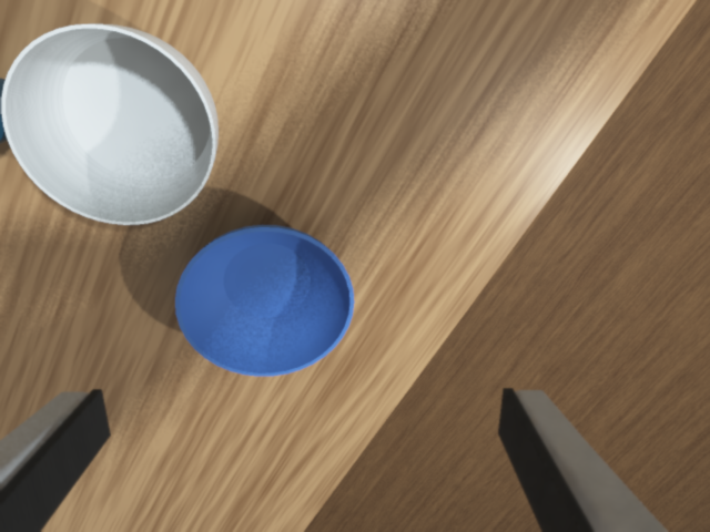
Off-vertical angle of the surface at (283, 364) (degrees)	16°
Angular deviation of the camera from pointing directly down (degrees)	29°
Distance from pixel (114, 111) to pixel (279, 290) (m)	0.163 metres
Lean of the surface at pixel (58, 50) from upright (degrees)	8°
